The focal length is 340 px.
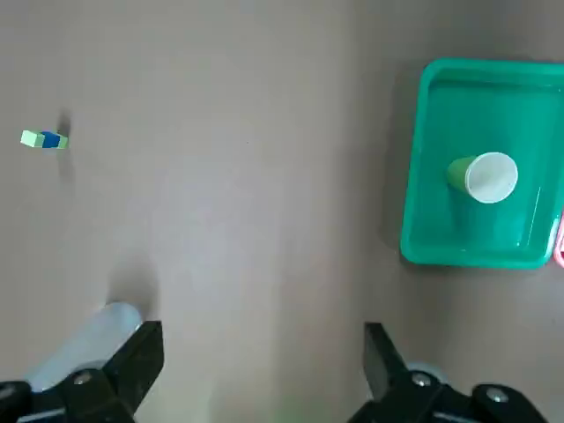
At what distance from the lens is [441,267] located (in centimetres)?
61.8

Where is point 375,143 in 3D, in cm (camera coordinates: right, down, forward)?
(15.6, -12.4, 57.8)

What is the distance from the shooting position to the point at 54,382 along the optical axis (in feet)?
1.295

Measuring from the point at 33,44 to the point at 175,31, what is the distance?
236mm

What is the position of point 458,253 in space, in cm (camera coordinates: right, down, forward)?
(30.9, 6.5, 60.0)

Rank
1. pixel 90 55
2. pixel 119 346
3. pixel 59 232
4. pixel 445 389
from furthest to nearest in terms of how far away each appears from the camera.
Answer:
pixel 59 232
pixel 90 55
pixel 119 346
pixel 445 389

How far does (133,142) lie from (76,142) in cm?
10.1

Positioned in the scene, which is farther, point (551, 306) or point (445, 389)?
point (551, 306)

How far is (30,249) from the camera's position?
0.626m

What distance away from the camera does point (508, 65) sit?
0.524m

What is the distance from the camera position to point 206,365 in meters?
0.665

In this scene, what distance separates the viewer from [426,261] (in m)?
0.591

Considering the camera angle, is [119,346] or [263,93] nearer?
[119,346]

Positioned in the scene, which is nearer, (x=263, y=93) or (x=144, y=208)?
(x=263, y=93)

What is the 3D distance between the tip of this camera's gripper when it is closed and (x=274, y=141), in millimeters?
460

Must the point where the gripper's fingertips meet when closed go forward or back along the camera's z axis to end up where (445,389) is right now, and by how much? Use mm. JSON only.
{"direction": "back", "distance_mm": 60}

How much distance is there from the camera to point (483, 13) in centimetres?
53.6

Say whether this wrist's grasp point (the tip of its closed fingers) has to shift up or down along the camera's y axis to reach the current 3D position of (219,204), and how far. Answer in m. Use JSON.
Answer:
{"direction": "up", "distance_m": 0.071}

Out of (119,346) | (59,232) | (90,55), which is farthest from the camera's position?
(59,232)

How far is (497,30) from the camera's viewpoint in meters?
0.540

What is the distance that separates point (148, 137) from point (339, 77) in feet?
1.105

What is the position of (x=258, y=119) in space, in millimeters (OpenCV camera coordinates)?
(-42, -163, 574)

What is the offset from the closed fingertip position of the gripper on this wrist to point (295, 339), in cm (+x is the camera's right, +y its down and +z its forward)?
(3.1, 18.5, 49.5)

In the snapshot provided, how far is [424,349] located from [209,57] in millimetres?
652

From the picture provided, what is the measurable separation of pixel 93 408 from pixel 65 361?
0.453m

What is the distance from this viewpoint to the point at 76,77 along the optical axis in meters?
0.565

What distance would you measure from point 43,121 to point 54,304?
0.339 metres
